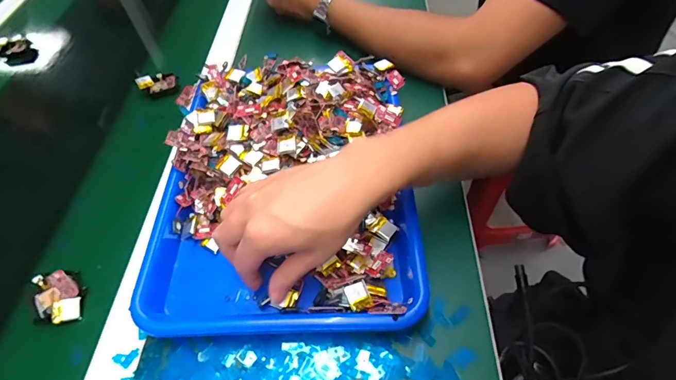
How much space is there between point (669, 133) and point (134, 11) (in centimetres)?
120.0

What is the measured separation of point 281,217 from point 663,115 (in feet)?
0.828

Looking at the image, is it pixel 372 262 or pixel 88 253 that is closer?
pixel 372 262

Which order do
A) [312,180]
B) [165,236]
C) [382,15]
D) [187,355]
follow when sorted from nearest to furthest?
1. [312,180]
2. [187,355]
3. [165,236]
4. [382,15]

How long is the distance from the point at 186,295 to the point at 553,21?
19.24 inches

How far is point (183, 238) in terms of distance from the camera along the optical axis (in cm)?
38.1

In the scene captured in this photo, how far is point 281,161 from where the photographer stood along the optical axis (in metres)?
0.384

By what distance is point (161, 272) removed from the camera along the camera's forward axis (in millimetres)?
354

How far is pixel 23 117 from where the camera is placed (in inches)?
41.11

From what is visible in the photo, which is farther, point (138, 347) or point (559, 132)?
point (138, 347)

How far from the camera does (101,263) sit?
1.267ft

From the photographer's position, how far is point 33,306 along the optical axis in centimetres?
35.8

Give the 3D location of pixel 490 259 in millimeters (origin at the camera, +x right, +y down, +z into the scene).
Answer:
(440, 202, 1113)

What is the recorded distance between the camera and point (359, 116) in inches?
16.40

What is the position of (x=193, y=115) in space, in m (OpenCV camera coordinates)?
(-0.162, -0.084, 0.433)

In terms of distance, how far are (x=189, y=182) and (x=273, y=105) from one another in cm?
12.1

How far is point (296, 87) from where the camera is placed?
1.395ft

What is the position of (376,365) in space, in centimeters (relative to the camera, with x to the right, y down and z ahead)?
(3.2, 14.4, 31.6)

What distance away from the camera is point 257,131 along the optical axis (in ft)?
1.315

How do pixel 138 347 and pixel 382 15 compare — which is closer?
pixel 138 347

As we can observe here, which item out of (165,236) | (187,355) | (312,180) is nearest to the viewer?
(312,180)

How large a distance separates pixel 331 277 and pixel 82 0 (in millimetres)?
1366

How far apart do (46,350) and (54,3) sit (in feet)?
2.925
